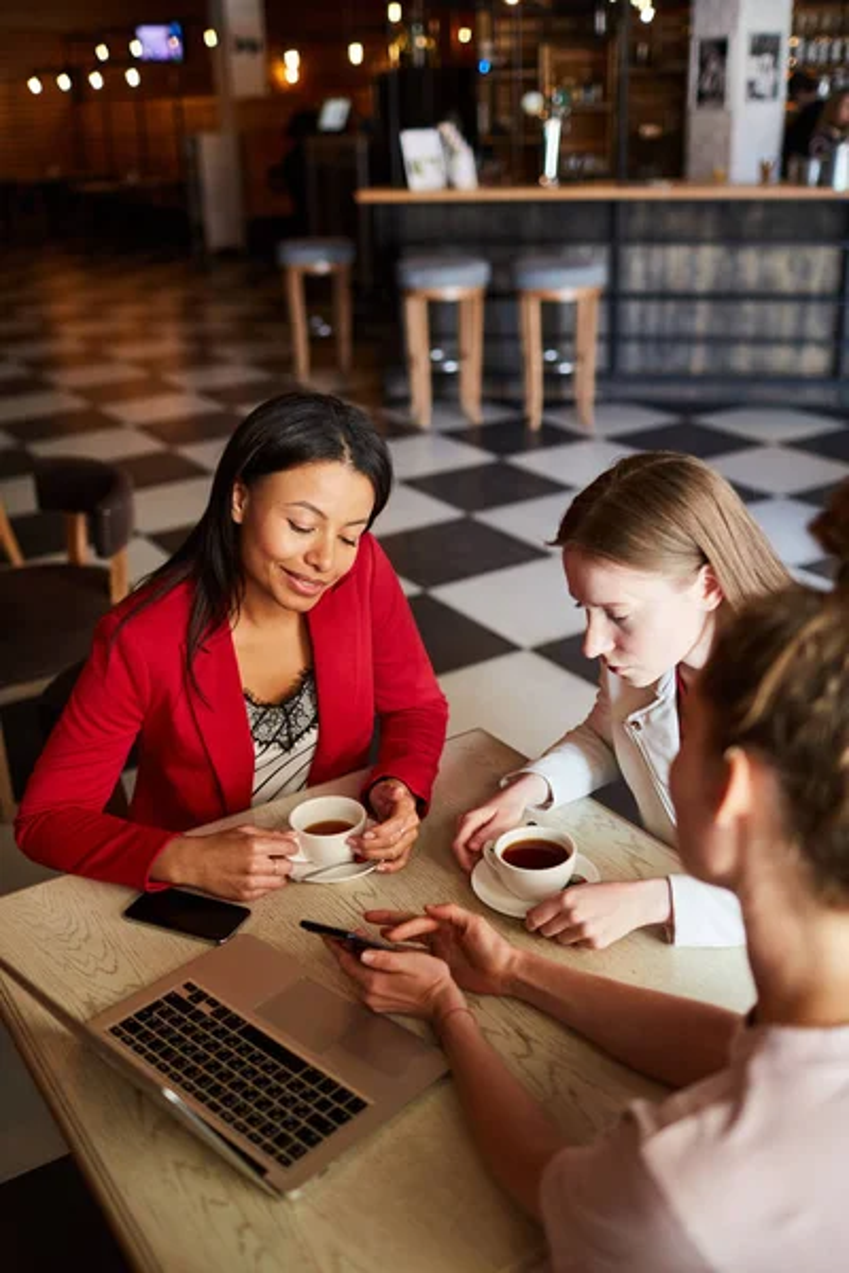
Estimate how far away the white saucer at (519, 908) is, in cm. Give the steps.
Edge pixels: (470, 883), (600, 877)
True size ≈ 13.8 cm
Size in pixels = √((600 - 470)² + (883 - 877)²) = 130 px
Focal length ≈ 1210 px
Depth = focal length · true size / size in pixels = 1210 · 13.8 / 130 = 128.4 cm
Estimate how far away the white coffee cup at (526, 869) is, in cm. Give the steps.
Edge pixels: (485, 858), (577, 858)
True size ≈ 9.5 cm
Size in pixels = 577 - 485 = 92 px
Depth = focal length · true size / size in pixels = 1210 · 9.5 / 92 = 124.9 cm
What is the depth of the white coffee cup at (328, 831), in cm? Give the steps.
Edge pixels: (288, 822), (366, 822)
True size ≈ 8.9 cm
Size in pixels = 366 - 288 = 78 px
Depth = focal length · true size / size in pixels = 1210 · 8.9 / 78 = 138.1 cm
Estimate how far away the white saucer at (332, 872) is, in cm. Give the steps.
Edge pixels: (290, 870), (374, 872)
True size ≈ 9.1 cm
Size in pixels = √((374 - 290)² + (872 - 870)²) = 84 px
Depth = focal length · true size / size in pixels = 1210 · 9.1 / 84 = 131.1 cm
